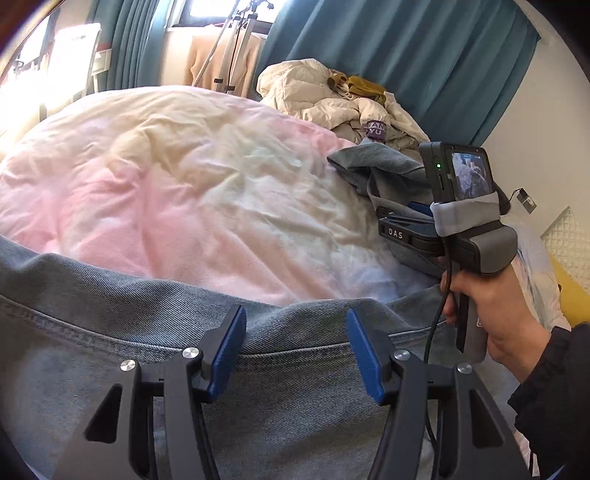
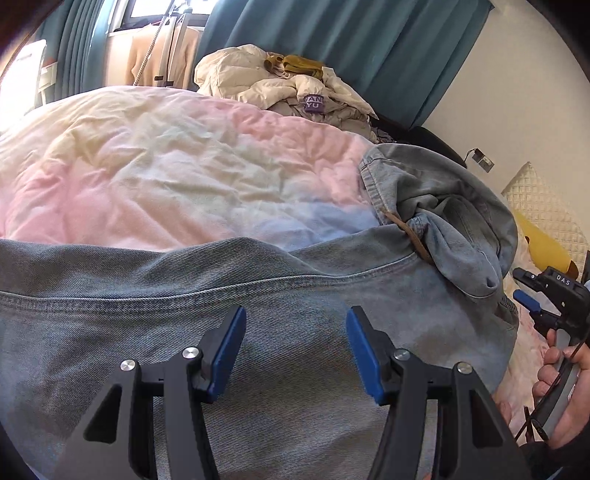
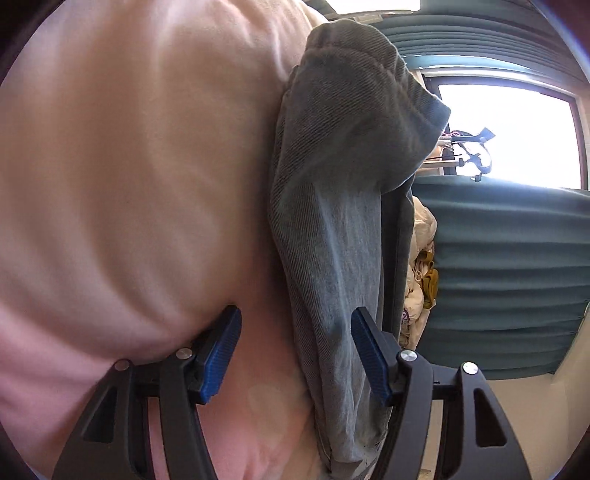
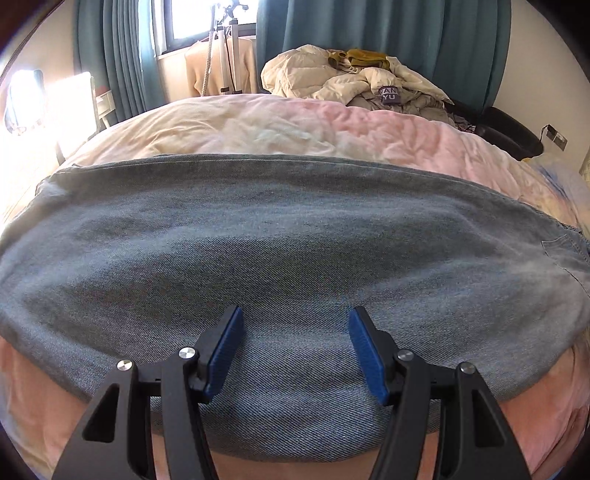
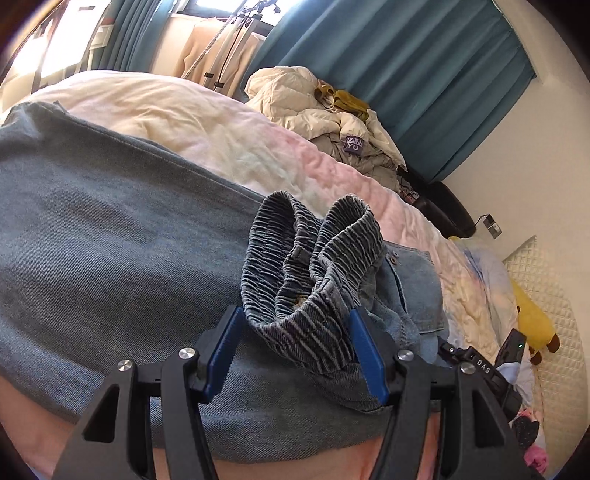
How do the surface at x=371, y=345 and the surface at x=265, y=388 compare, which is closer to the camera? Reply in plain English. Of the surface at x=371, y=345 and the surface at x=265, y=388, the shallower in depth is the surface at x=371, y=345.
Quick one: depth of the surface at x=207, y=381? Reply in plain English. The depth of the surface at x=207, y=381 is 0.065 meters.
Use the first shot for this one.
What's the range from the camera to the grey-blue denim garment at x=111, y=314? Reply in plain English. The grey-blue denim garment at x=111, y=314 lies at roughly 0.093 meters from the camera.
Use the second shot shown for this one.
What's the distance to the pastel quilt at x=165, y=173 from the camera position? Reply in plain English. The estimated depth of the pastel quilt at x=165, y=173 from the camera is 0.202 meters.
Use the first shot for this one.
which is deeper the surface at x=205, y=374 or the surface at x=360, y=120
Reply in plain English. In terms of distance to the camera, between the surface at x=205, y=374 and the surface at x=360, y=120 the larger belongs to the surface at x=360, y=120.
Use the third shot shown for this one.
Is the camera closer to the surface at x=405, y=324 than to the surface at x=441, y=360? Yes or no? Yes.
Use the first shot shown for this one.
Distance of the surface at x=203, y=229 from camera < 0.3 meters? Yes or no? Yes.
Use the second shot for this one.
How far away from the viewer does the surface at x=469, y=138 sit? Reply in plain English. Relative to the camera, the surface at x=469, y=138 sits at a depth of 1.092 meters.
